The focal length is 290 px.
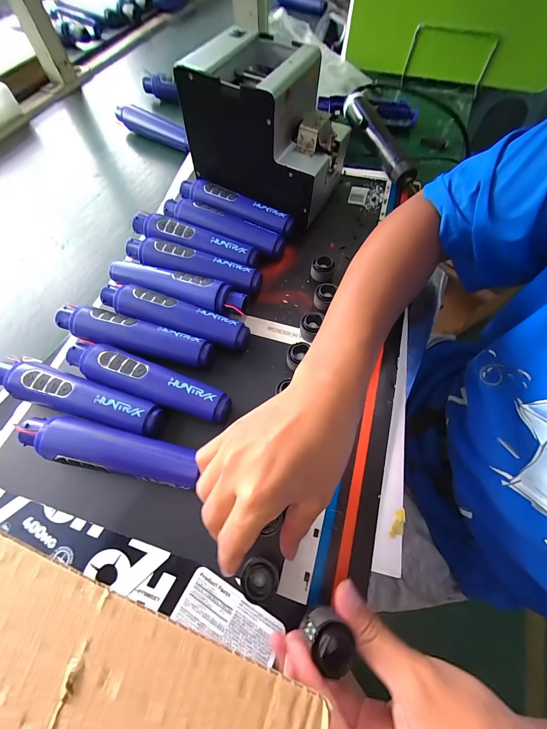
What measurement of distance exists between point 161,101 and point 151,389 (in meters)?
0.624

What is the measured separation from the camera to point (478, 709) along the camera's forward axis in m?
0.156

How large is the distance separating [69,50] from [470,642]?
6.094ft

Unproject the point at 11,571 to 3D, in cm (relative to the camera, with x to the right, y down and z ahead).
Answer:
(-15.0, 11.8, 16.6)

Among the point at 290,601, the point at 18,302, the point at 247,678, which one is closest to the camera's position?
the point at 247,678

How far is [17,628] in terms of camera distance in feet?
0.523

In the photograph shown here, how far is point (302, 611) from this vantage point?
0.229 m

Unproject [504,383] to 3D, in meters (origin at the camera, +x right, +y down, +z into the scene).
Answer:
(0.240, 0.020, 0.302)

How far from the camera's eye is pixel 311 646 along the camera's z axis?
0.570 ft

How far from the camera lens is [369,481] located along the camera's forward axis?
10.65 inches

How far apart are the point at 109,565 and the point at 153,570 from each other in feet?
0.124

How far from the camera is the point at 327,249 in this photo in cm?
40.0

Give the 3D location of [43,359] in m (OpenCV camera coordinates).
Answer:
(-0.263, -0.005, 0.334)

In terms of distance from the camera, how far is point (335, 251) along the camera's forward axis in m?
0.397

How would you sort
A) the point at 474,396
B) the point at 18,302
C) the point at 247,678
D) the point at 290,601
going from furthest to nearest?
the point at 18,302 > the point at 474,396 > the point at 290,601 > the point at 247,678

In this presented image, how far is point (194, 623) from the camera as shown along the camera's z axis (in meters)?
0.228

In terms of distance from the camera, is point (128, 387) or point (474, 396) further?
point (474, 396)

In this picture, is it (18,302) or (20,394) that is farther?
(18,302)

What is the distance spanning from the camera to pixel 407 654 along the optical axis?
17.4 centimetres

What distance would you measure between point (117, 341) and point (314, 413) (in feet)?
0.757

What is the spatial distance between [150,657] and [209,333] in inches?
9.78

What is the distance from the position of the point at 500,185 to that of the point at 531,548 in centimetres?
31.5

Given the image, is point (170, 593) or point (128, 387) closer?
point (170, 593)
